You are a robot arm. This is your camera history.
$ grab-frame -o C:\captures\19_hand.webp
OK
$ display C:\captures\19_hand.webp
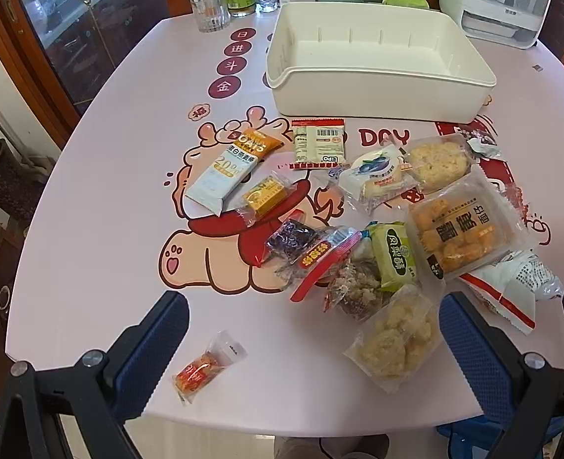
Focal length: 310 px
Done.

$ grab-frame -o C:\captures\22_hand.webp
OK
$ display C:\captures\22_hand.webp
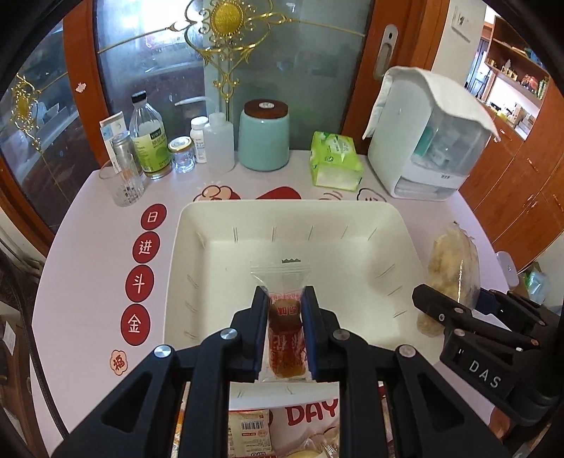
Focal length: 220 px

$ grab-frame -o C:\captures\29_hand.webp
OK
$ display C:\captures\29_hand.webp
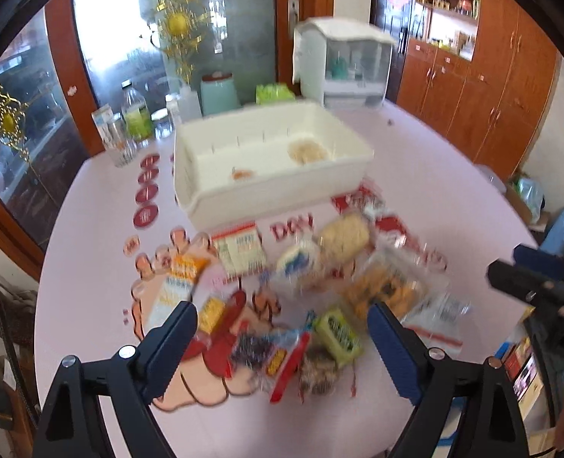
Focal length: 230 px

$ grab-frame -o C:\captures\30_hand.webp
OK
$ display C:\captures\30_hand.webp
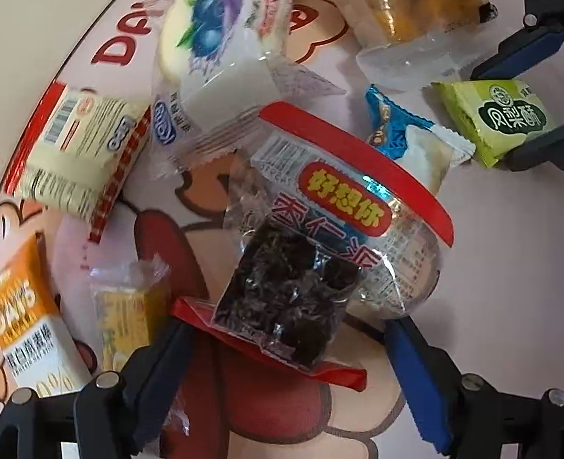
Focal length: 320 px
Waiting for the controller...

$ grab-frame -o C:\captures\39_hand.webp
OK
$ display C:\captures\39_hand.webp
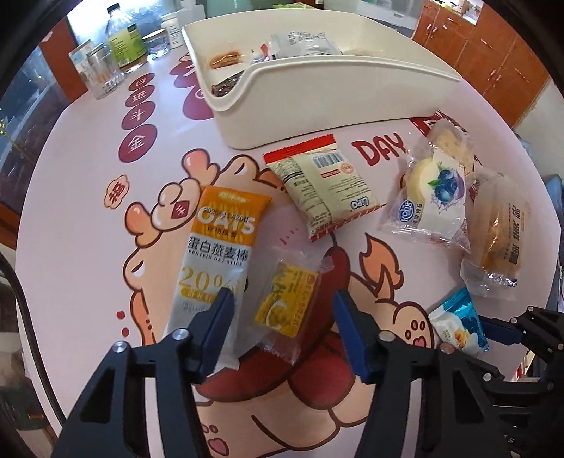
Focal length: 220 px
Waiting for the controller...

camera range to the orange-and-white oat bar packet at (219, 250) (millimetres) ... 133
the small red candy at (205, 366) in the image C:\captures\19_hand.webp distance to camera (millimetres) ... 257
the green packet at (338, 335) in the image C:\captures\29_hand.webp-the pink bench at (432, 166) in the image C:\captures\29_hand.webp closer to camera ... green packet
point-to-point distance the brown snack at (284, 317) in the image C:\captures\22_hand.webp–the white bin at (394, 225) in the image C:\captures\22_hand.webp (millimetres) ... 267
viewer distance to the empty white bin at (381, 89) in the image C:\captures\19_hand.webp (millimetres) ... 341
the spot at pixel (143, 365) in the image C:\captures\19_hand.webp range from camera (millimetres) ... 78
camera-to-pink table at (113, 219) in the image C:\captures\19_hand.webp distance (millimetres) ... 359
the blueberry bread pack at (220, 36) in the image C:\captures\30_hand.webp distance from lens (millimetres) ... 99
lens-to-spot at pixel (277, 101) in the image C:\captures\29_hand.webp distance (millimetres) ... 578
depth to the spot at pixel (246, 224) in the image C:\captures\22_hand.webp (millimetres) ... 315
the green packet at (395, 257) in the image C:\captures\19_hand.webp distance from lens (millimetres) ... 265
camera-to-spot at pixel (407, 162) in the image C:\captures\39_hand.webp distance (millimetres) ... 187
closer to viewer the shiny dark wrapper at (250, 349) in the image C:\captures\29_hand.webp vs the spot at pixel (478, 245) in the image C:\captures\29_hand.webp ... shiny dark wrapper at (250, 349) in the image C:\captures\29_hand.webp
